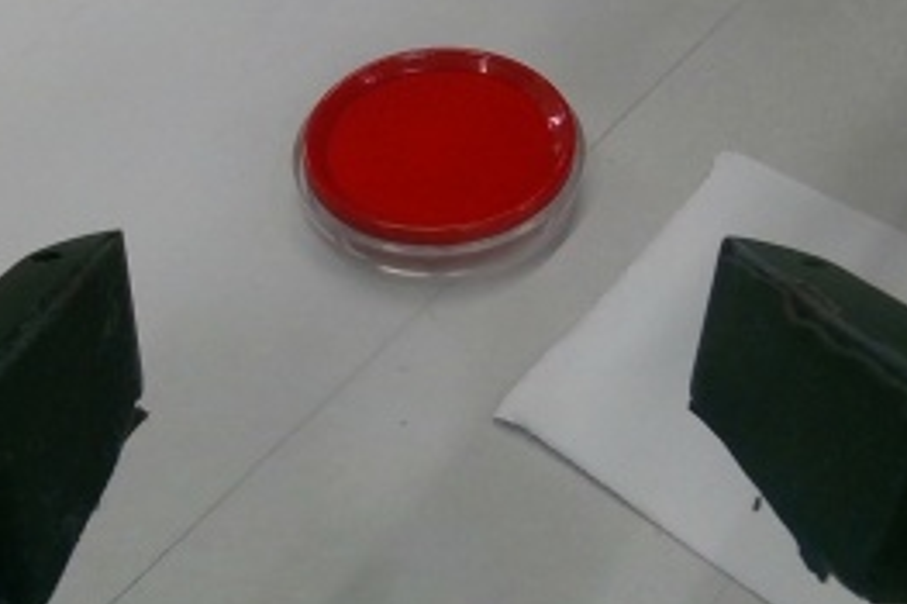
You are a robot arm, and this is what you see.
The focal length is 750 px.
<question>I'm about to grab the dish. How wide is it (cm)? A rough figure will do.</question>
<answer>8 cm</answer>
